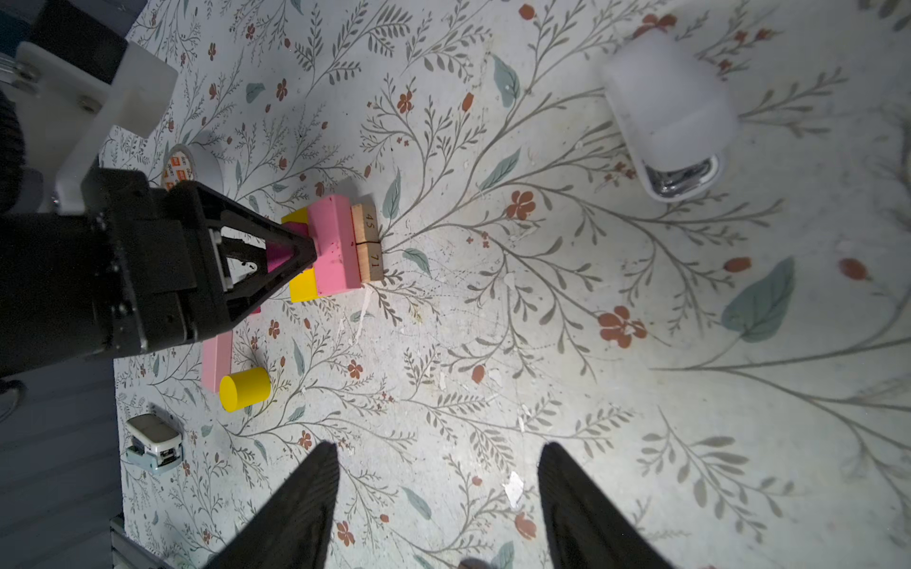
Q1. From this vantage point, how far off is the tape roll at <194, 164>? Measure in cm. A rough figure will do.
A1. approximately 32cm

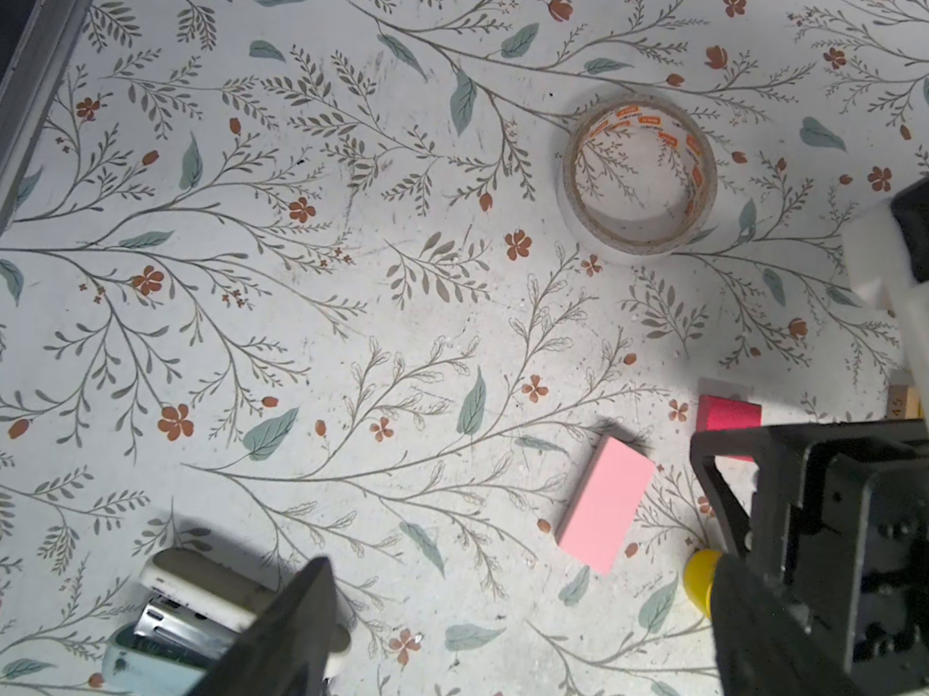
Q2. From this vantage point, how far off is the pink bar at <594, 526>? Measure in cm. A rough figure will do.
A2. approximately 27cm

